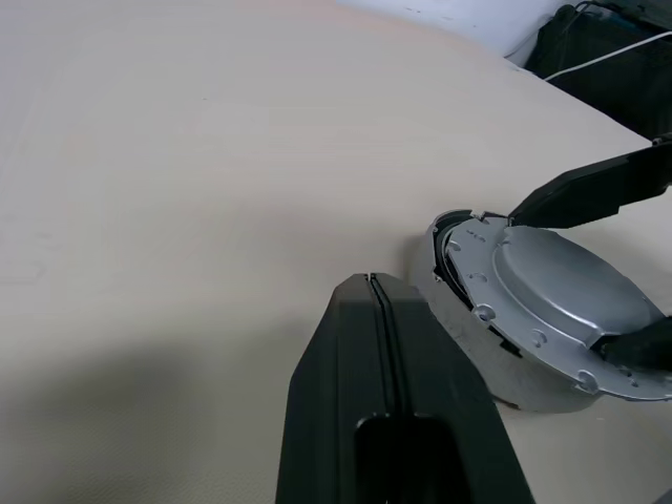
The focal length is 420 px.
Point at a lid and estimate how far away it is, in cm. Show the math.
Position in the image: (589, 193)
Edge pixels: (586, 166), (602, 218)
Size in the image = sqrt((602 - 586)**2 + (218 - 166)**2) = 54 px
True size ~ 2.5 cm
Distance = focal length * true size / size in the image = 420 * 2.5 / 54 = 19.4 cm
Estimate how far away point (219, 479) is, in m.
0.10
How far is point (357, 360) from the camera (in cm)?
6.4
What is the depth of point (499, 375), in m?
0.14
